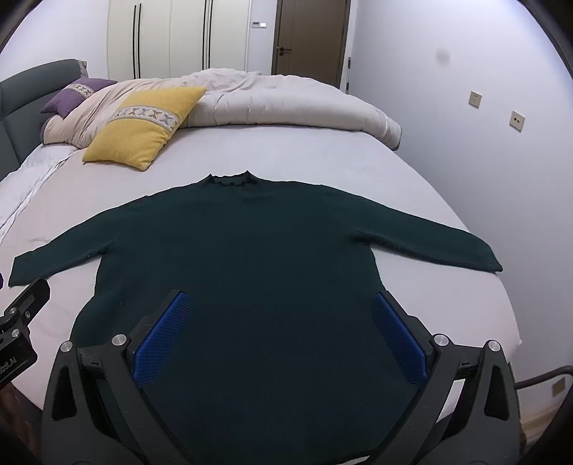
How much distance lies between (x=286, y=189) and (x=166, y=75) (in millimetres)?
2238

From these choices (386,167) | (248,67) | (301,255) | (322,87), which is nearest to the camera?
(301,255)

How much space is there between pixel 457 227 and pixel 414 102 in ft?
4.154

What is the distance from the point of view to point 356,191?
0.616 meters

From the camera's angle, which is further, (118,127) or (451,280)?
(118,127)

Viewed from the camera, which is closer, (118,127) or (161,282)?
(161,282)

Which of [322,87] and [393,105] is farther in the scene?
[393,105]

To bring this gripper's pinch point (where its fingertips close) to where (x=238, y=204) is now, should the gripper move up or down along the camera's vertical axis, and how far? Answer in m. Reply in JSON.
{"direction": "up", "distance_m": 0.098}

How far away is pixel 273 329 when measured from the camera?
1.013 ft

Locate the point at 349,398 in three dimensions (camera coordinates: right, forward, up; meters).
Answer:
(0.096, 0.226, -0.233)

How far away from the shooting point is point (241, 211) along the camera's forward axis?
1.666 ft

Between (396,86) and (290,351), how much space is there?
6.672 ft

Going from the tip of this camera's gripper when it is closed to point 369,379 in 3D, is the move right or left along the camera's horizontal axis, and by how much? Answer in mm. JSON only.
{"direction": "right", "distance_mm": 128}

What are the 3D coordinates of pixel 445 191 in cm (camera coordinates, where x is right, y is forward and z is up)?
(106.2, 111.3, 24.2)

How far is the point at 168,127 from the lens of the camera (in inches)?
27.02

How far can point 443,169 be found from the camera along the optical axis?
3.626ft

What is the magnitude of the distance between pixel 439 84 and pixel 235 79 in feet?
4.287

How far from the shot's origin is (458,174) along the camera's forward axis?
977mm

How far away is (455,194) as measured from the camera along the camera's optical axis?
1026mm

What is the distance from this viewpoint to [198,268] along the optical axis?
37.2cm

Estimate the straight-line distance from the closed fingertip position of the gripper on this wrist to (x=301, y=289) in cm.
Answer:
24.9

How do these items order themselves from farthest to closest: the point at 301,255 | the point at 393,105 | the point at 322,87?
the point at 393,105
the point at 322,87
the point at 301,255

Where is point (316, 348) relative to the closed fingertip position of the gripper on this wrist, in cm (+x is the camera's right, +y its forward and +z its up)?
(5.3, 15.9, -14.0)

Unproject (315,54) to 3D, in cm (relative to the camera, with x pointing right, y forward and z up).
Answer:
(44.1, 210.4, 220.6)

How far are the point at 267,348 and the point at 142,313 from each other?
0.209m

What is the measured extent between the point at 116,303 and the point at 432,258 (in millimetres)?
674

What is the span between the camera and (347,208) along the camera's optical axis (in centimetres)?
53.9
